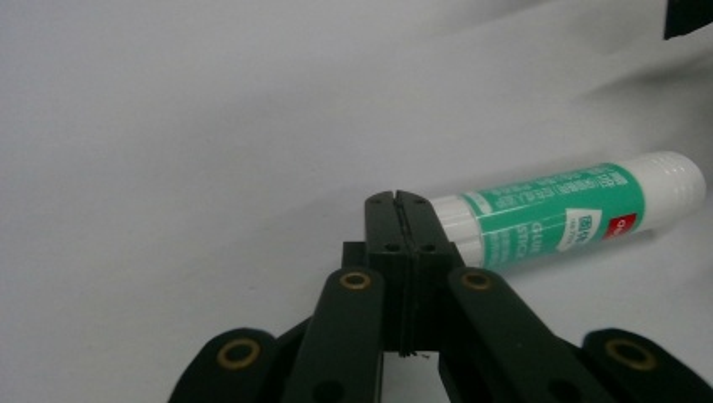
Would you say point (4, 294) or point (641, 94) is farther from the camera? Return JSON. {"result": "point (641, 94)"}
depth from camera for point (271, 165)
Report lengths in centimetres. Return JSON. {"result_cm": 13.2}
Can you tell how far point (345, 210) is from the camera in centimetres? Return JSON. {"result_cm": 12.7}
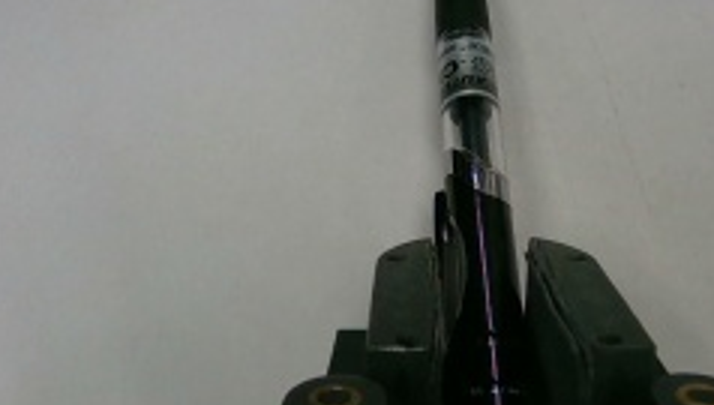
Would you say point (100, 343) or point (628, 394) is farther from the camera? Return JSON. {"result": "point (100, 343)"}
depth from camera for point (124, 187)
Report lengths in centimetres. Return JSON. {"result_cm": 14.7}
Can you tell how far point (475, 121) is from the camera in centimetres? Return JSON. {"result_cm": 11.1}
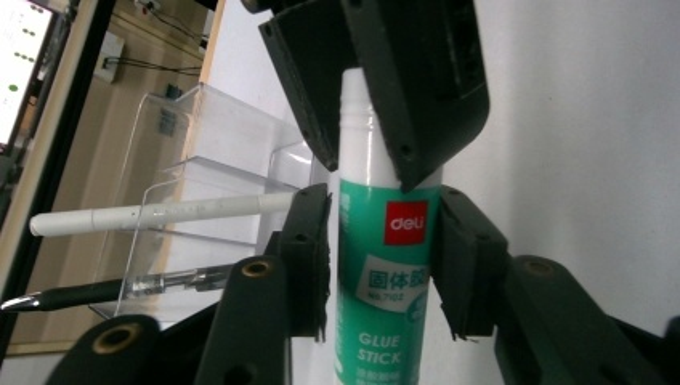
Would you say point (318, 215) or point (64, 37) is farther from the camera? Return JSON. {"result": "point (64, 37)"}
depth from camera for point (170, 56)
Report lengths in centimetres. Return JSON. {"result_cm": 152.7}
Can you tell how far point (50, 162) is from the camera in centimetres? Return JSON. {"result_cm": 111.8}
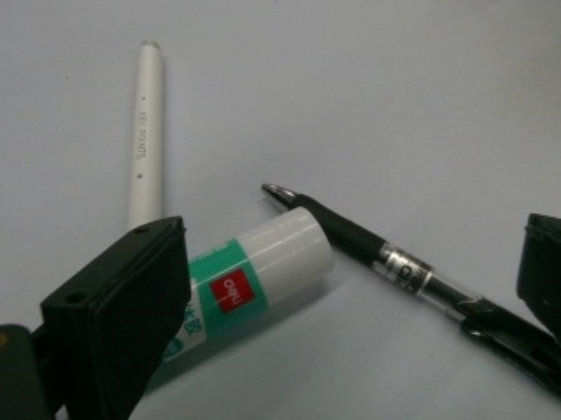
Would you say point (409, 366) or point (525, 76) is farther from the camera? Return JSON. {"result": "point (525, 76)"}
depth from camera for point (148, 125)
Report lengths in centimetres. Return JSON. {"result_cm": 17.4}
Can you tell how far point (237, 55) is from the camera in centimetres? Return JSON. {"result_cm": 22.0}
